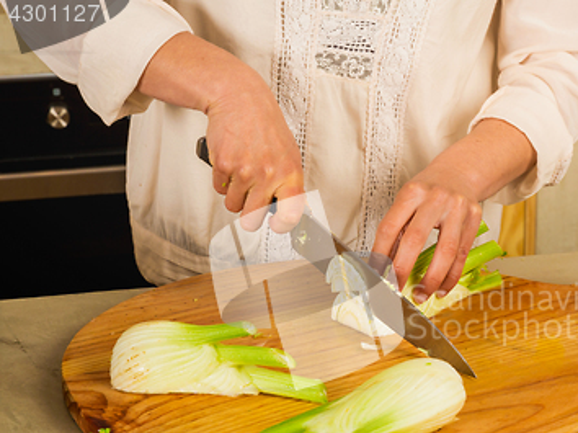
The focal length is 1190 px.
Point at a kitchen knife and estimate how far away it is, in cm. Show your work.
Location: (373, 285)
Endpoints: (196, 144), (474, 376)
Apparent span = √((474 − 196)² + (376 − 144)²) = 362 px
Actual span ≈ 30.7 cm
Distance from the camera = focal length × actual span ÷ apparent span = 1190 × 30.7 ÷ 362 = 100.9 cm
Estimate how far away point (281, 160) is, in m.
0.974
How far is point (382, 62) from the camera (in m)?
1.156
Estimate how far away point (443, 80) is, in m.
1.188
